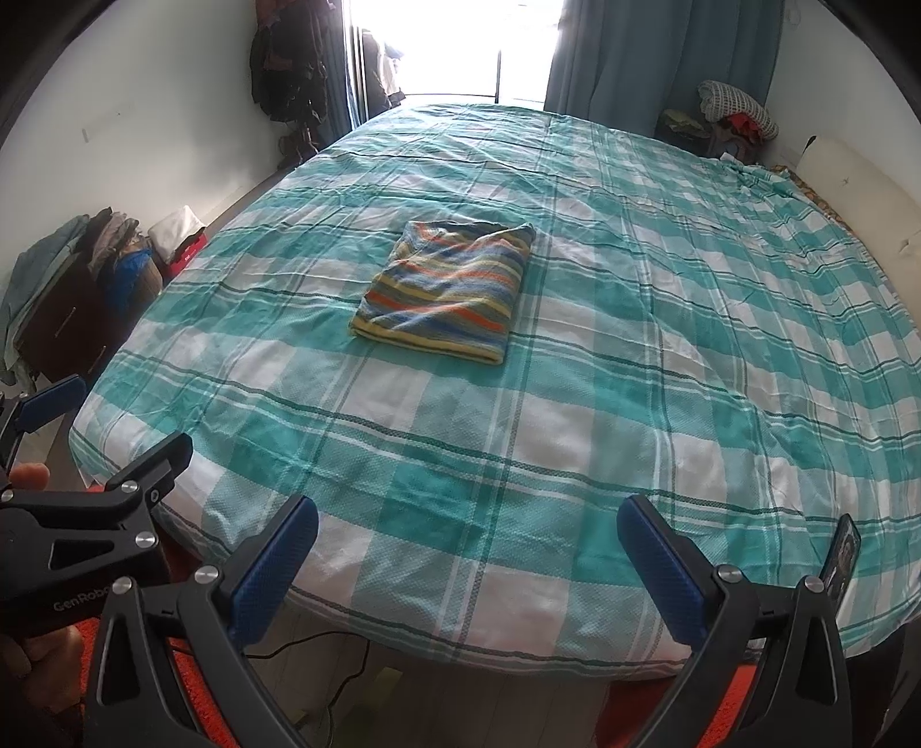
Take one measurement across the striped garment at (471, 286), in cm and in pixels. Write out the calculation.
Actual size ≈ 17.5 cm
Edge pixels: (385, 266), (519, 298)
Apparent size = √((519 - 385)² + (298 - 266)²) = 138 px
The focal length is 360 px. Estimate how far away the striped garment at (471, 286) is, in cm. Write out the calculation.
Depth = focal length · actual size / apparent size = 360 · 17.5 / 138 = 45.7 cm
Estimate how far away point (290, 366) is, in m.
0.37
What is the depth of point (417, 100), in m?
2.34
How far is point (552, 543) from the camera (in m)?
0.28
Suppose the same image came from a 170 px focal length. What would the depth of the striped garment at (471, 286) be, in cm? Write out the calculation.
Depth = focal length · actual size / apparent size = 170 · 17.5 / 138 = 21.6 cm
